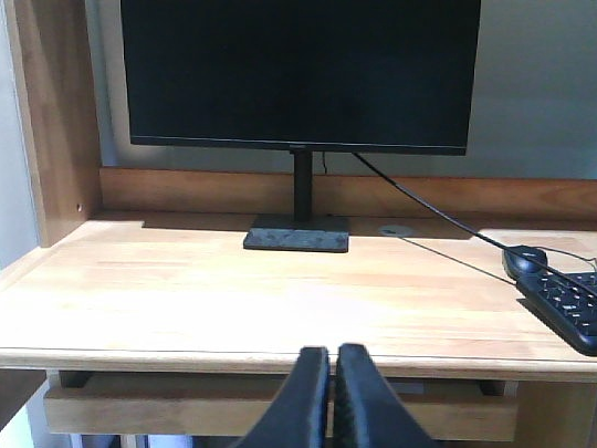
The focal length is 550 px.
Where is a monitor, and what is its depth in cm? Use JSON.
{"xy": [302, 72], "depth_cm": 83.2}
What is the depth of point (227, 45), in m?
0.82
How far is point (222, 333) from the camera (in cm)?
61.2
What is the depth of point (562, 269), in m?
0.84
